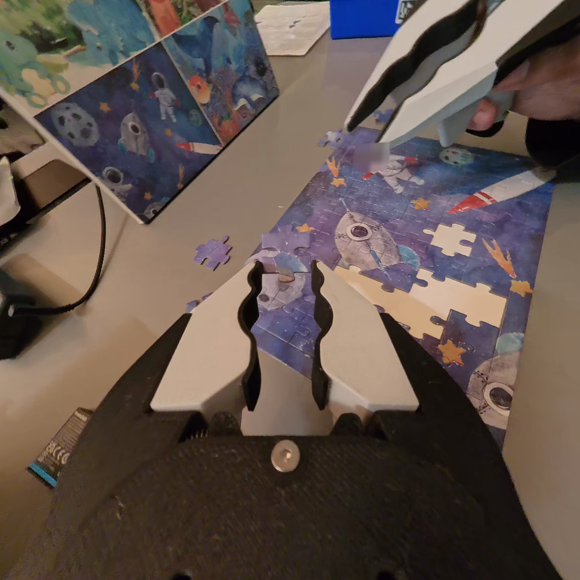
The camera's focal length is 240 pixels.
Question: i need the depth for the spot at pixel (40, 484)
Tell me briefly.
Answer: 0.159 metres, roughly.

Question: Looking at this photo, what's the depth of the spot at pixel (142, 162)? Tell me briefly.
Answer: About 0.252 metres.

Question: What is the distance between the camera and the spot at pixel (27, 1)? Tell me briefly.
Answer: Depth: 0.177 metres.

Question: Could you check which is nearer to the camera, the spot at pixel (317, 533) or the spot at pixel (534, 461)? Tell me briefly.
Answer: Going with the spot at pixel (317, 533).

